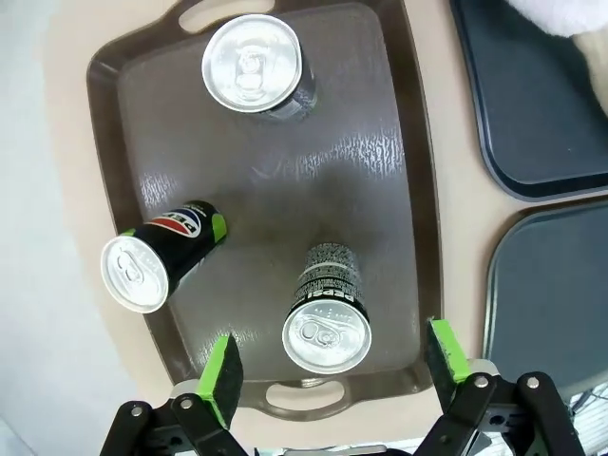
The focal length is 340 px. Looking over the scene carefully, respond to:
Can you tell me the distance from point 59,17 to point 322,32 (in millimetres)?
301

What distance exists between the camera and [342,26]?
248 millimetres

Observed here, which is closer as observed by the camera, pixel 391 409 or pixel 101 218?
pixel 101 218

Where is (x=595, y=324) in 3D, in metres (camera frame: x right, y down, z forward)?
(0.354, 0.111, 0.300)

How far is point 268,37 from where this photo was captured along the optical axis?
0.495ft

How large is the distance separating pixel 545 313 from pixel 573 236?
3.48 inches

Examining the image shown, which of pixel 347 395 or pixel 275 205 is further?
pixel 347 395

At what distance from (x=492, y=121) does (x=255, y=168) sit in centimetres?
21.2

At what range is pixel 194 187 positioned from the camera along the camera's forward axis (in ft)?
0.981

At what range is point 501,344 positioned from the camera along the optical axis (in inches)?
12.48

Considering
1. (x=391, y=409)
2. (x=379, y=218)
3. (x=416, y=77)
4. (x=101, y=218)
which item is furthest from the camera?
(x=391, y=409)

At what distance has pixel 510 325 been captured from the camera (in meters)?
0.310

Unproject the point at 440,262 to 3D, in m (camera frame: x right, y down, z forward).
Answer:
(0.115, 0.025, 0.276)

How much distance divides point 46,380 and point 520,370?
710 mm

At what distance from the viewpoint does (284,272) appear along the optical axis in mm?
314

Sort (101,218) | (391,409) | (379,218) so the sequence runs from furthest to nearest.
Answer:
(391,409)
(101,218)
(379,218)

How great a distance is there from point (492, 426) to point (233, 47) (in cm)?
19.2

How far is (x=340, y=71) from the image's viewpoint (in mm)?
260

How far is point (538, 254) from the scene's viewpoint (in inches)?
11.27

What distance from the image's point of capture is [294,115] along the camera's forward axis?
237 millimetres

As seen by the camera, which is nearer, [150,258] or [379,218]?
[150,258]

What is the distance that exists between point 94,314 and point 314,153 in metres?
0.326

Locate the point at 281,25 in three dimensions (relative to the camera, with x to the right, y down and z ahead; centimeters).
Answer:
(-1.1, -10.2, 14.9)
